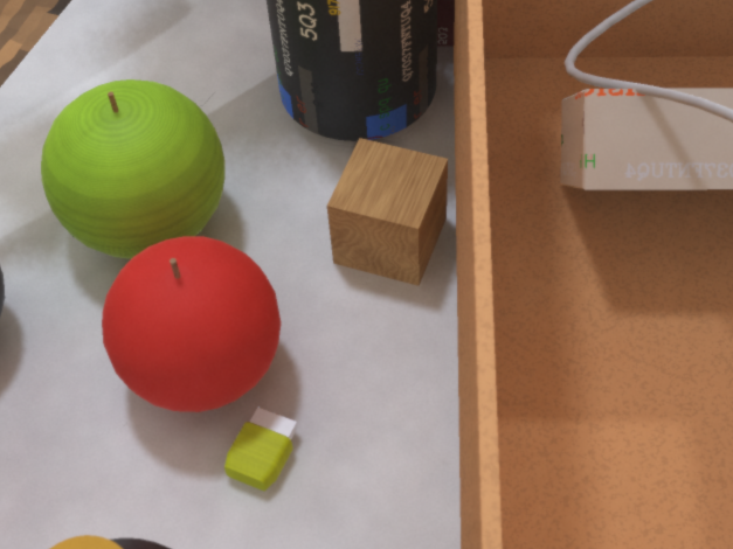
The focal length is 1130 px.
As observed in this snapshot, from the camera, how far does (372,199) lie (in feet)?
1.624

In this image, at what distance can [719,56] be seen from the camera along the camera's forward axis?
1.947 feet

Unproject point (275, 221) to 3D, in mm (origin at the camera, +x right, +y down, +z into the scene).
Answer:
(-44, -26, 545)

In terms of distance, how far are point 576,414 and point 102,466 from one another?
20.0 cm

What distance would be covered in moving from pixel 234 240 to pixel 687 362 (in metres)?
0.216

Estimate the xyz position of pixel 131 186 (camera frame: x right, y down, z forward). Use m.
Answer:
(-0.100, -0.037, 0.478)

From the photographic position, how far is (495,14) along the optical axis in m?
0.576

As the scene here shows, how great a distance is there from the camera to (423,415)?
1.570 ft

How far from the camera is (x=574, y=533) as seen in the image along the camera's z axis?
1.447ft

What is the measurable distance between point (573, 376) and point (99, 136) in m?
0.227

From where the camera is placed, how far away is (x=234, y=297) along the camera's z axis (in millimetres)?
443

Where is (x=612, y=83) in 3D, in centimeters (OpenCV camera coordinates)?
(10.3, -8.0, 47.2)

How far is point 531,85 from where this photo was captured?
0.587 metres

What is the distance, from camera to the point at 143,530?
1.486ft

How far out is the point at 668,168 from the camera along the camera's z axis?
46.3 cm
